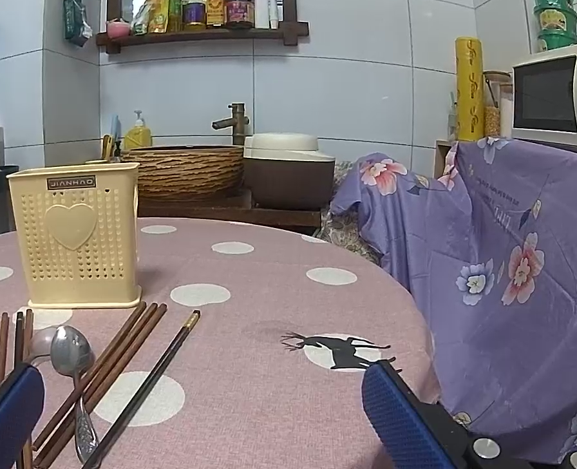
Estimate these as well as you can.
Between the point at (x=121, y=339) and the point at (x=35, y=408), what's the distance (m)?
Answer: 0.267
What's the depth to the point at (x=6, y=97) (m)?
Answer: 0.940
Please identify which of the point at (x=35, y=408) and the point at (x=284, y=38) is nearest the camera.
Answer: point at (x=35, y=408)
